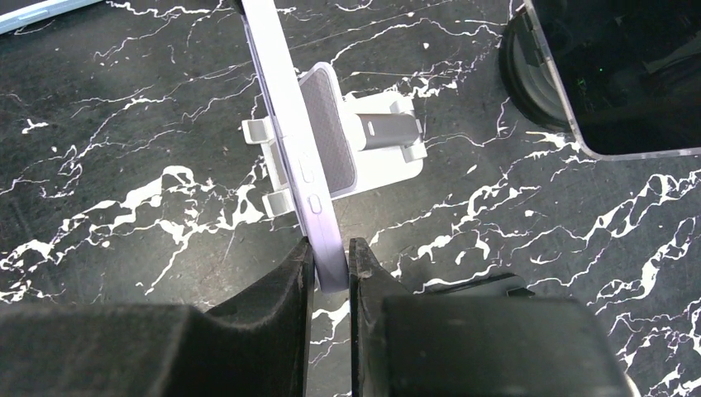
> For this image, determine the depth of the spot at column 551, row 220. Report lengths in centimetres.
about 28.9 cm
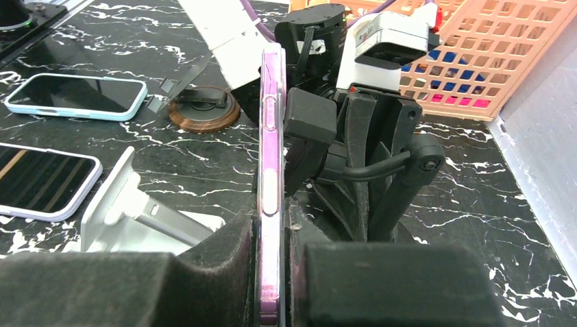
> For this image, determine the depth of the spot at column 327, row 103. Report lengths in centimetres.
about 18.4 cm
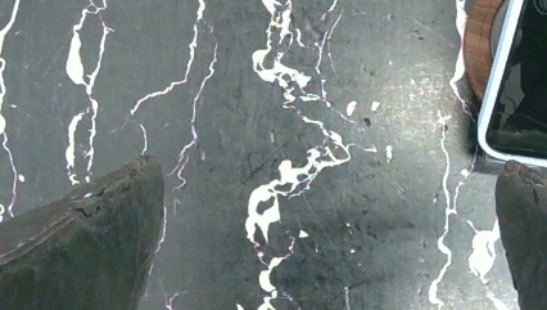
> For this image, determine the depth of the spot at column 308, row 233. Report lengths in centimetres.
about 27.2 cm
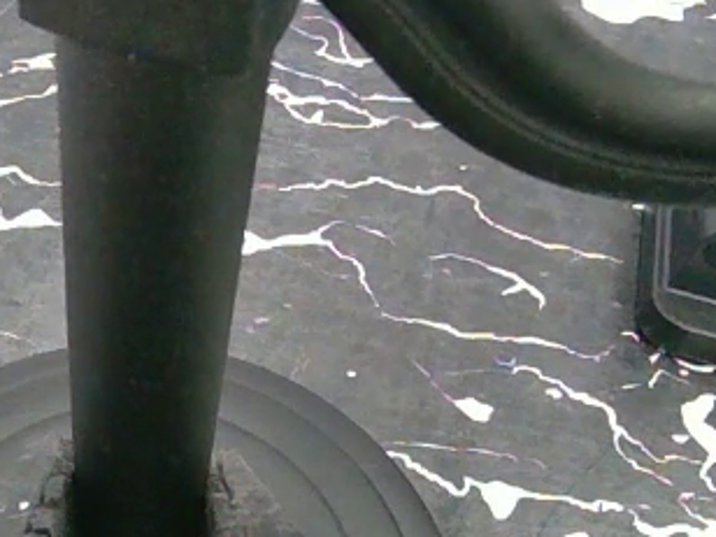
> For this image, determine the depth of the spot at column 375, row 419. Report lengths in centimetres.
about 20.9 cm
